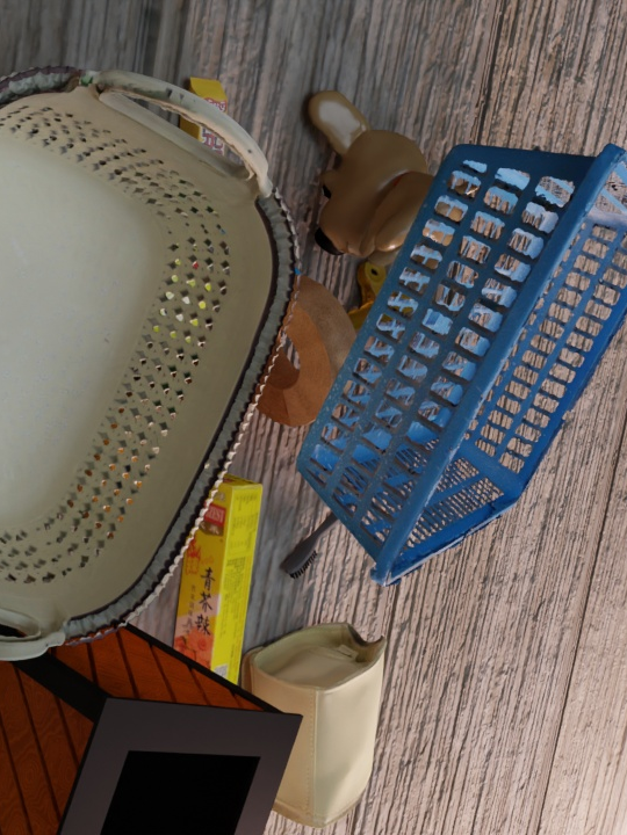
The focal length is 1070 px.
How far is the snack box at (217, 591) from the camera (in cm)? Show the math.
Edges: (229, 475), (204, 666)
True size ≈ 12.9 cm
Size in pixels = √((229 - 204)² + (666 - 475)²) = 193 px
Depth = focal length · true size / size in pixels = 1070 · 12.9 / 193 = 71.5 cm
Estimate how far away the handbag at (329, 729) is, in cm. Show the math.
Edges: (314, 625), (313, 827)
True size ≈ 15.2 cm
Size in pixels = √((314 - 313)² + (827 - 625)²) = 202 px
Depth = focal length · true size / size in pixels = 1070 · 15.2 / 202 = 80.5 cm
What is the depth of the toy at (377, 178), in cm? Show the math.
Edges: (338, 92), (340, 255)
True size ≈ 10.8 cm
Size in pixels = √((340 - 338)² + (255 - 92)²) = 163 px
Depth = focal length · true size / size in pixels = 1070 · 10.8 / 163 = 70.9 cm
